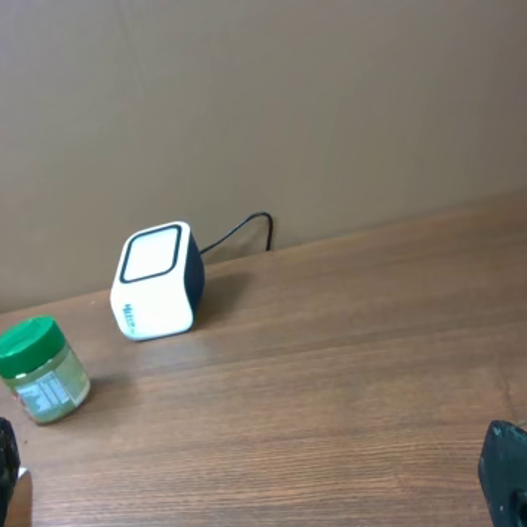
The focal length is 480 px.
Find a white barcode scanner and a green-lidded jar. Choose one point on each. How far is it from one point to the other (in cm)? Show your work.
White barcode scanner: at (156, 282), depth ≈ 51.4 cm
Green-lidded jar: at (40, 370), depth ≈ 43.2 cm
Gap in the image plane ≈ 11.7 cm
Depth gap = 51.4 − 43.2 = 8.2 cm
Total distance = √(gap in the image plane² + depth gap²) = √(11.7² + 8.2²) = 14.3 cm
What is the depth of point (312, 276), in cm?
54.6
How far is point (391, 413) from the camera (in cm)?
33.4
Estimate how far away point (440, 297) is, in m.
0.436
